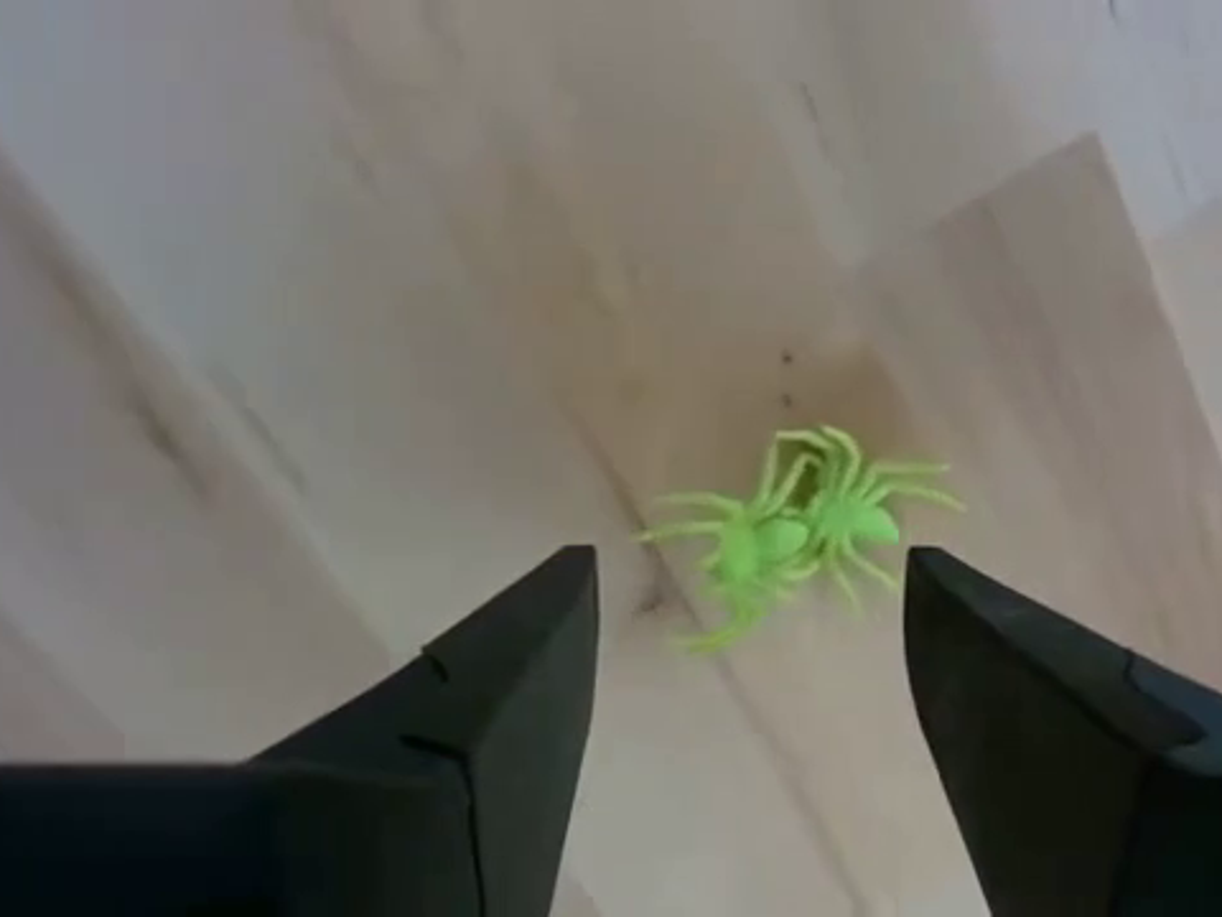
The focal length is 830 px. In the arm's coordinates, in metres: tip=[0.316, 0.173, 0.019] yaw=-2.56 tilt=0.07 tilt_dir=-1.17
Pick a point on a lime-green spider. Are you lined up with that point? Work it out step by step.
Lime-green spider: pixel (856, 485)
Where the gripper would land: (759, 536)
Offset right in the picture ≈ 0.015 m
Offset up in the picture ≈ 0.007 m
Picture right, in the arm's axes = (cos(yaw), sin(yaw)) = (cos(-2.56), sin(-2.56)) = (-0.836, -0.549)
Picture up, in the arm's axes = (-sin(yaw), cos(yaw)) = (0.549, -0.836)
Move = offset right * picture right + offset up * picture up = 0.015 * (-0.836, -0.549) + 0.007 * (0.549, -0.836) = (-0.009, -0.014) m
Target = tip + move = (0.316, 0.173) + (-0.009, -0.014) = (0.307, 0.159) m
Distance to move = sqrt((-0.009)^2 + (-0.014)^2) = 0.017 m
Lined up (within 0.02 m)? 0.017 < 0.02, so yes
